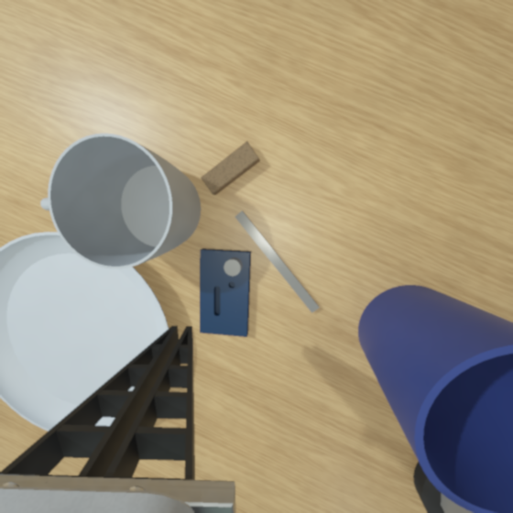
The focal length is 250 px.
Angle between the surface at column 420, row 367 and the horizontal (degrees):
89°
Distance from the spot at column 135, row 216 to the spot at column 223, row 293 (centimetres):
12 centimetres
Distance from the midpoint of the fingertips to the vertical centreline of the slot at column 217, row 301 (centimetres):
1 centimetre
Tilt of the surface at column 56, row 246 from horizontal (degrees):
34°
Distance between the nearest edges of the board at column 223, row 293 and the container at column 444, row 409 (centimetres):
11 centimetres
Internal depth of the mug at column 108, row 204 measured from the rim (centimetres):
7 centimetres
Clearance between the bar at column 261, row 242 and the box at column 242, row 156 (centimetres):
3 centimetres
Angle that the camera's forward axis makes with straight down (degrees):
11°
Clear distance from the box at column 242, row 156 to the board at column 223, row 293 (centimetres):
5 centimetres
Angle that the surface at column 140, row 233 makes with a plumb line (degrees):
89°
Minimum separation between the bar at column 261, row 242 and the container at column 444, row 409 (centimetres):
4 centimetres
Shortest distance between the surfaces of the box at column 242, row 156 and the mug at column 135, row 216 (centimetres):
1 centimetre
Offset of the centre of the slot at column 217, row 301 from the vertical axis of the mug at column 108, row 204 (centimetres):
11 centimetres
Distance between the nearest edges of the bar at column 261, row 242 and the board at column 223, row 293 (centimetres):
1 centimetre
